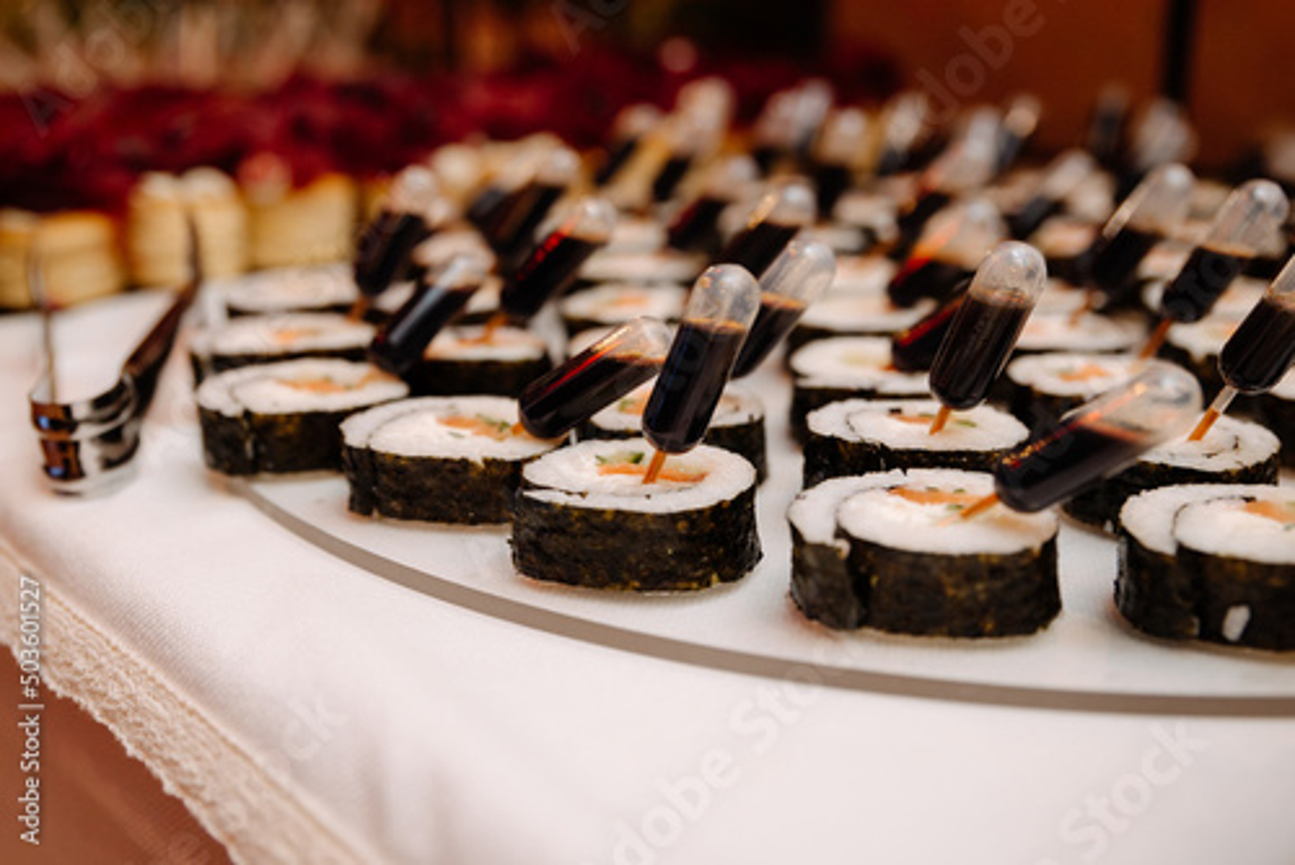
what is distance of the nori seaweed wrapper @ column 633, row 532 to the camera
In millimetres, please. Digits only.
381

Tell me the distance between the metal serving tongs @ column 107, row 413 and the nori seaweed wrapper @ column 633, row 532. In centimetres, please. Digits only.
13.9

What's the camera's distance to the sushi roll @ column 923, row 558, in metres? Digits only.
0.356

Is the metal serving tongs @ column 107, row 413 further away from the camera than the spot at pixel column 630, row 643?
yep

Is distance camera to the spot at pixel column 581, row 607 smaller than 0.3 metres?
nope

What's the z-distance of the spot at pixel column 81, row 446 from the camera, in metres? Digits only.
0.446

